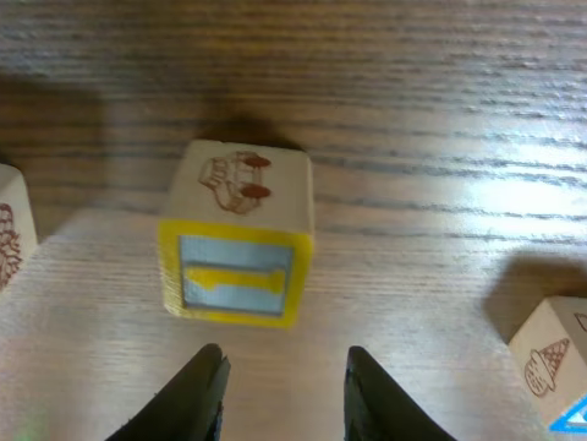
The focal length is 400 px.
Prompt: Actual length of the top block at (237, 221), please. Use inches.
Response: 1.6

